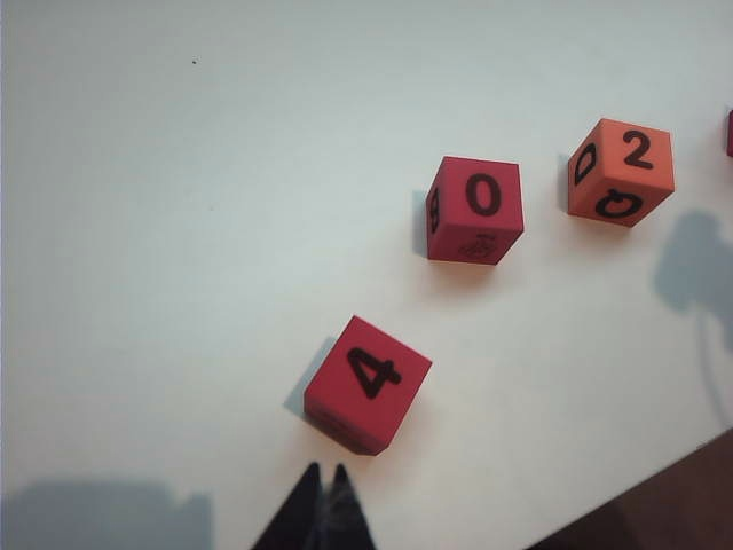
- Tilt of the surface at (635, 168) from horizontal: 1°
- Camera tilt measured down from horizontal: 65°
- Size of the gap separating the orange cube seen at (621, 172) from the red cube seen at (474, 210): 5.8 centimetres
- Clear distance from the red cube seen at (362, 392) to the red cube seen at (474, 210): 8.0 centimetres
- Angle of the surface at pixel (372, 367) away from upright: 90°
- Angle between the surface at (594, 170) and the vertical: 1°
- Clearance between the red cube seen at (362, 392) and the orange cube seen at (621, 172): 17.8 centimetres
